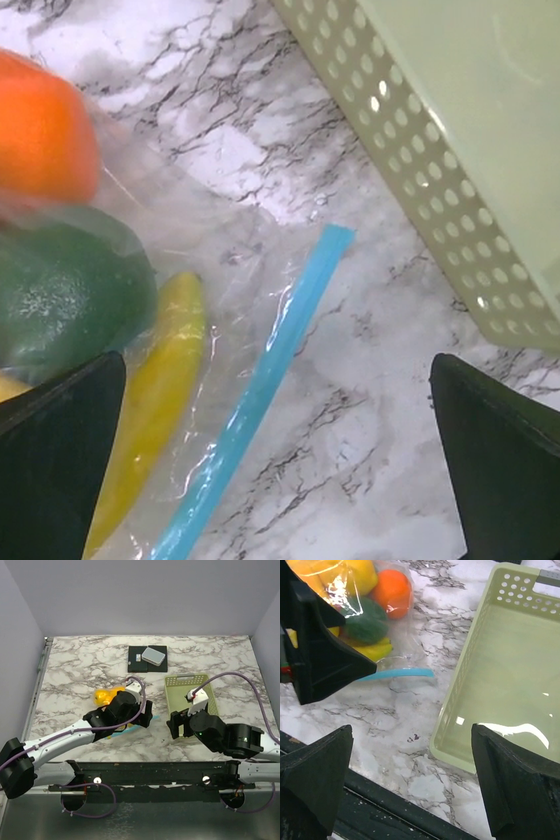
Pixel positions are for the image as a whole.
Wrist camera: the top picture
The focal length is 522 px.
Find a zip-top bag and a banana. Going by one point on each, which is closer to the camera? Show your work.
Zip-top bag: pixel (210, 227), depth ≈ 27.6 cm
Banana: pixel (157, 386), depth ≈ 20.2 cm
Comparison: 20.2 < 27.6
Answer: banana
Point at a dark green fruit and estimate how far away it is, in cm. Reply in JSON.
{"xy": [31, 274], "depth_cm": 16.7}
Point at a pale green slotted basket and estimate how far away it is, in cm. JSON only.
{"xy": [509, 174], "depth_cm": 31.7}
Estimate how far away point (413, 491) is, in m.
0.288
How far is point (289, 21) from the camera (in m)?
0.286
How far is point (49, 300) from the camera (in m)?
0.167
